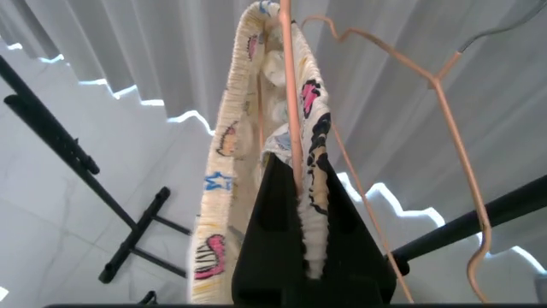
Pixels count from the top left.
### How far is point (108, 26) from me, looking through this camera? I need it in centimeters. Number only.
114.3

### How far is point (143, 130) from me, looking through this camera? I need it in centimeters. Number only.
132.4

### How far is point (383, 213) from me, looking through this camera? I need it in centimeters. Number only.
122.3

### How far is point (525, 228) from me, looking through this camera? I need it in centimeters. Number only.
107.9

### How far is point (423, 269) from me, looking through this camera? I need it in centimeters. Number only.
111.1

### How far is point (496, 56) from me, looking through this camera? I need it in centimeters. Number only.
69.4

